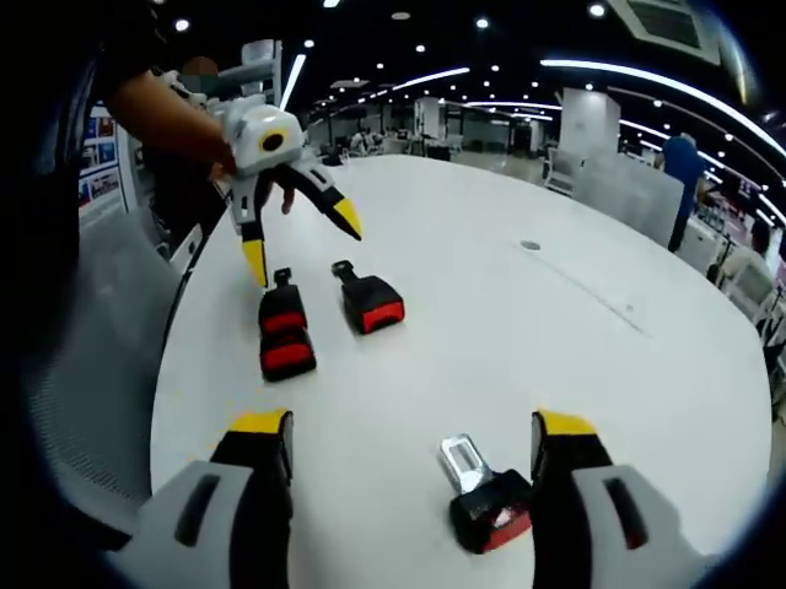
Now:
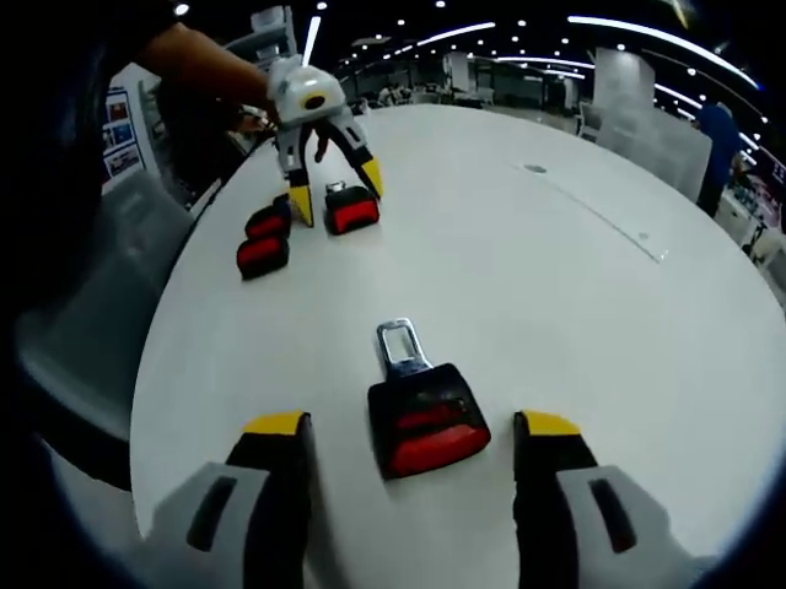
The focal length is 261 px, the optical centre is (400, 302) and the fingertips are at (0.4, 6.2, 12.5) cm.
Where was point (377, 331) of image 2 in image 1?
[440, 447]
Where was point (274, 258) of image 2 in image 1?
[305, 363]
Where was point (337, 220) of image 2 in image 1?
[364, 319]
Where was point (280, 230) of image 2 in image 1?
[300, 325]
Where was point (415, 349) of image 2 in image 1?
[477, 459]
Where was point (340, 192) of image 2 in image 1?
[355, 281]
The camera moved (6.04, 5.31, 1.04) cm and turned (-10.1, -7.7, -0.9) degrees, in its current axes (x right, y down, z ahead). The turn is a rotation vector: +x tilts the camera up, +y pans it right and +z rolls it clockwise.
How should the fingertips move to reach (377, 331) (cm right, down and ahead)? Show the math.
Same point in image 1: (440, 447)
Lens distortion: large, but it mostly cancels out here
With the camera's turn undone = (440, 447) rotated by (10.1, 7.7, 0.9) degrees = (470, 396)
Disparity in x = 470 − 377 = 93 px
Pixels from centre = 470 − 400 = 70 px
Depth = (focal length × move right − pixels from centre × move ahead) / disparity = (261 × 6.04 − 70 × 1.04) / 93 = (1576.44 − 72.8) / 93 = 1503.64 / 93 = 16.2 cm
Right of the camera = (x − centre x) × depth / focal length = (377 − 400) × 16.2 / 261 = -1.4 cm
Down from the camera = (y − centre y) × depth / focal length = (331 − 302) × 16.2 / 261 = 1.8 cm
Offset = (right, down, depth) − fingertips = (-1.4, 1.8, 16.2) − (0.4, 6.2, 12.5) = (-1.8, -4.4, 3.7) cm
Between the fingers? no
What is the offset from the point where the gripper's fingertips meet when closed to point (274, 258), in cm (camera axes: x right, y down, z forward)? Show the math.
Same point in image 1: (305, 363)
Lens distortion: too large to triangulate
Depth ≈ 21.3 cm
Right of the camera ≈ -11.4 cm
Down from the camera ≈ -4.0 cm
Offset = (right, down, depth) − fingertips = (-11.4, -4.0, 21.3) − (0.4, 6.2, 12.5) = (-11.8, -10.2, 8.8) cm
Between the fingers? no
